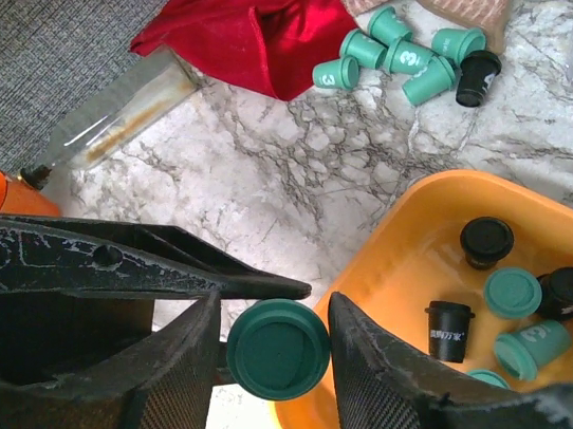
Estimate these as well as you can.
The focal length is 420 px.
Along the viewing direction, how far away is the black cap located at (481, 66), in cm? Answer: about 37.4 centimeters
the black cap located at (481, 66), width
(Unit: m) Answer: about 0.030 meters
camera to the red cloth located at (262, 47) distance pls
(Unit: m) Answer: about 0.462 meters
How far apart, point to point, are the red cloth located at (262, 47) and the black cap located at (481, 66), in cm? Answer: about 22.9 centimeters
